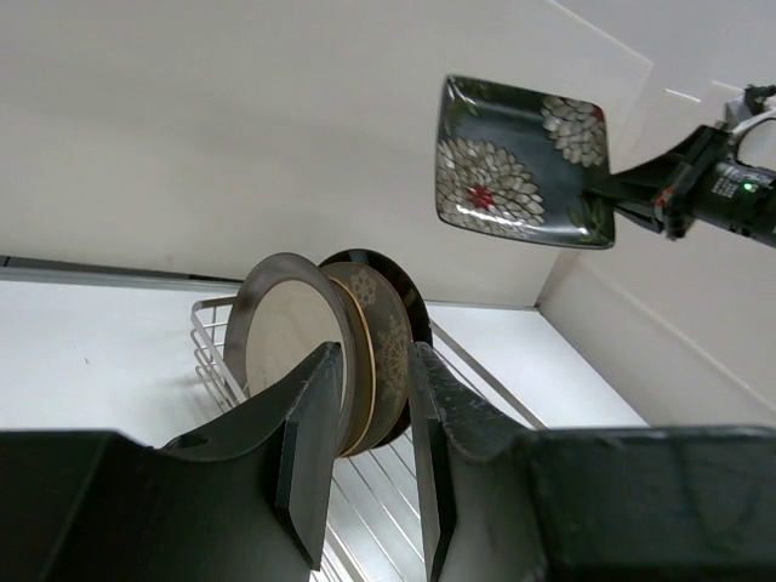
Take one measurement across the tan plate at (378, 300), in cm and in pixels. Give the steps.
True size ≈ 17.2 cm
Opposite edges: (360, 265), (388, 432)
Size in the image = √((388 - 360)² + (432 - 265)²) = 169 px
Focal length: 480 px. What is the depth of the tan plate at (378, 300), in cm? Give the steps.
Distance = focal length × true size / size in the image = 480 × 17.2 / 169 = 48.9 cm
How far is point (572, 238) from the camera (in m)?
0.478
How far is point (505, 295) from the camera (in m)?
1.078
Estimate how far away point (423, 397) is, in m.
0.098
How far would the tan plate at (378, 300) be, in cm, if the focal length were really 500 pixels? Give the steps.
Distance = focal length × true size / size in the image = 500 × 17.2 / 169 = 50.9 cm
